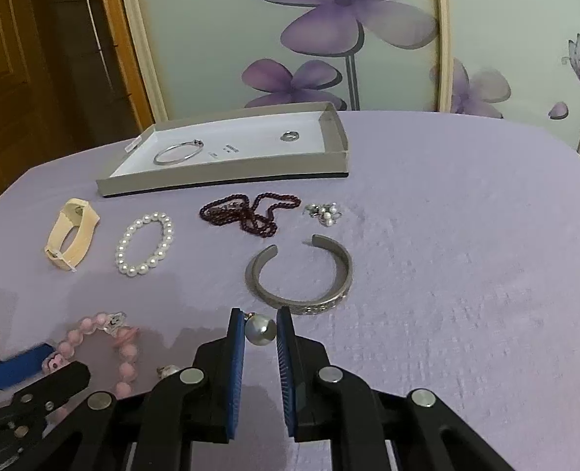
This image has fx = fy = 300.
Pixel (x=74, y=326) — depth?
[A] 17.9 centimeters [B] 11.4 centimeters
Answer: A
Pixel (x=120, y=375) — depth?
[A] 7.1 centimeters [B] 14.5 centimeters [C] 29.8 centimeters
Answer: B
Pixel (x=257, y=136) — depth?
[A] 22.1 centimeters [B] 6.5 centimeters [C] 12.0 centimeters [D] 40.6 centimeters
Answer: D
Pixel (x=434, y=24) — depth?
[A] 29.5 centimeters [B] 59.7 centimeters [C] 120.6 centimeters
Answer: B
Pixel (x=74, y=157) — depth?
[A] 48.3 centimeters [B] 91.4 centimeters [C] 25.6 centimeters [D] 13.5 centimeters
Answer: A
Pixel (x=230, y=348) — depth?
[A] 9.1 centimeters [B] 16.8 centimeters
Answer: A
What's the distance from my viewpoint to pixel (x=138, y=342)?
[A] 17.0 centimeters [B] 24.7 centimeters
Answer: A
